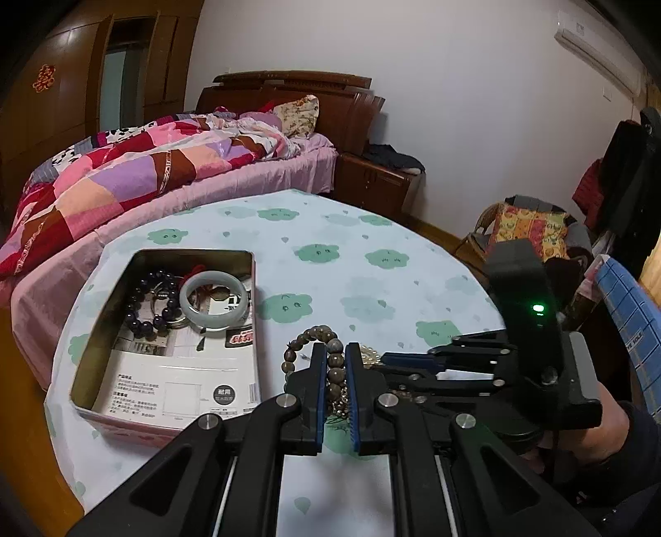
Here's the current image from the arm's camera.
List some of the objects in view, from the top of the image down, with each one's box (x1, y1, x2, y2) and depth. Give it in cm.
1. wooden bed: [196, 71, 385, 155]; 147.6 cm
2. floral pillow: [272, 95, 319, 137]; 149.0 cm
3. brown wooden nightstand: [331, 152, 424, 223]; 158.8 cm
4. pearl bracelet: [124, 270, 181, 340]; 24.8 cm
5. pale jade bangle: [179, 271, 248, 329]; 22.3 cm

